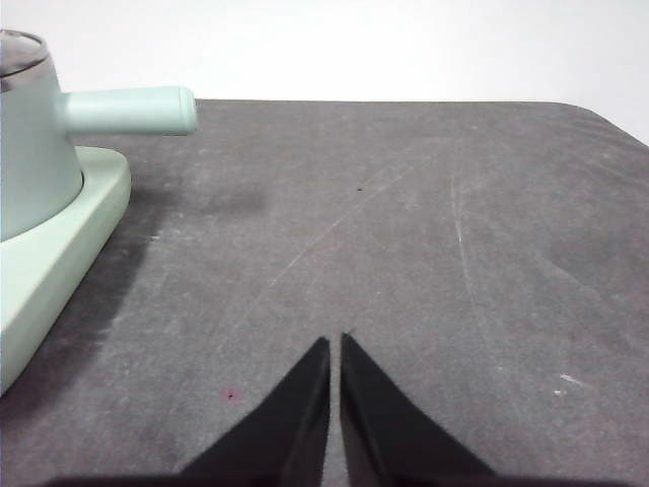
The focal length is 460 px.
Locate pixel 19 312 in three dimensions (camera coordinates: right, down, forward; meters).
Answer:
(-0.151, 0.034, 0.222)

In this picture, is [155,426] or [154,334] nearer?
[155,426]

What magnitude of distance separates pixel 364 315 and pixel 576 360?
5.22 inches

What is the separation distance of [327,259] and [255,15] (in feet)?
1.427

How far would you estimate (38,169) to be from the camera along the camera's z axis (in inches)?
10.84

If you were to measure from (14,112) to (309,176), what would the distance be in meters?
0.276

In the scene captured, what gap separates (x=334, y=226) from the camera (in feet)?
1.312

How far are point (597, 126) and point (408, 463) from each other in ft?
2.369

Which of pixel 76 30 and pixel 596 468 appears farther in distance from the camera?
pixel 76 30

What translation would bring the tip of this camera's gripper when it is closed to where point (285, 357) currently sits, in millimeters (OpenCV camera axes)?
(-29, 40, 152)

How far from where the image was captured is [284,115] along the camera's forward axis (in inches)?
25.48

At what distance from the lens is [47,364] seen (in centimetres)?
26.3

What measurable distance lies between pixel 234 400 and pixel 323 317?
0.269 ft

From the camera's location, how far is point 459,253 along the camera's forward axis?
374mm

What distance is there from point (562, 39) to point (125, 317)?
0.678m

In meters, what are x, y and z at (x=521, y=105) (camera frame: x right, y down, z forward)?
(0.300, -0.218, 0.729)

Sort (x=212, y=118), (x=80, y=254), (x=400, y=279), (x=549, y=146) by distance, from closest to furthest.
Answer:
(x=80, y=254)
(x=400, y=279)
(x=549, y=146)
(x=212, y=118)

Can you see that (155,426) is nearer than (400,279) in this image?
Yes

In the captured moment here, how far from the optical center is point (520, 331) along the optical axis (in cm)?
30.1

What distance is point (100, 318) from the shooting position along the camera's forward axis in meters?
0.295

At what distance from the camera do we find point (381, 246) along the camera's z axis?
1.240 ft

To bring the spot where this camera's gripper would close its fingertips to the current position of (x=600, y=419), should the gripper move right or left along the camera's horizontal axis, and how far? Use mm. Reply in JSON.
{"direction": "right", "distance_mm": 143}

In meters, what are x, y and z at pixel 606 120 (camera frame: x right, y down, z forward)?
(0.412, -0.183, 0.690)

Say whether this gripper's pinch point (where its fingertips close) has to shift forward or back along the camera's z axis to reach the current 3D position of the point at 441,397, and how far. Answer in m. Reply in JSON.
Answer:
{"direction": "forward", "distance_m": 0.132}

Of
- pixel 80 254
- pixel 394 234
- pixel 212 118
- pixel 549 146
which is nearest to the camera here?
pixel 80 254

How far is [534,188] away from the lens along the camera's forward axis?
0.479 meters

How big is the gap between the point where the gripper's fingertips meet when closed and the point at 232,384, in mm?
154
